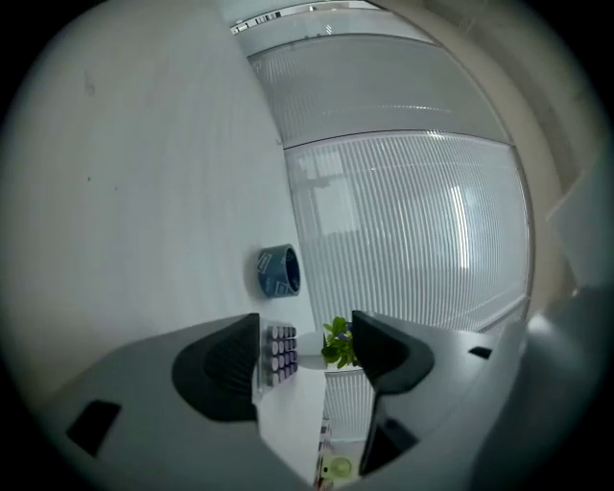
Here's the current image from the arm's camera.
distance from camera to the spot at pixel [426, 256] (mm)?
=> 481 millimeters
From where this photo was taken, how far away is the spot at pixel [328, 209] (mm)?
=> 522 millimeters
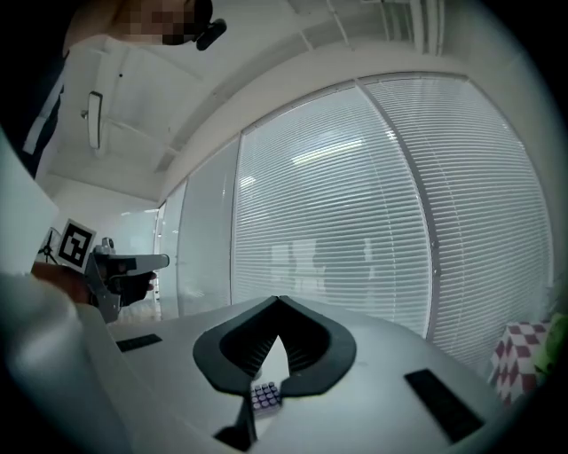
distance from camera to the spot at pixel [216, 181] (mm)?
=> 1089 millimeters
From where this photo was taken, how far away is the spot at pixel [280, 243] (mm)?
=> 677 millimeters
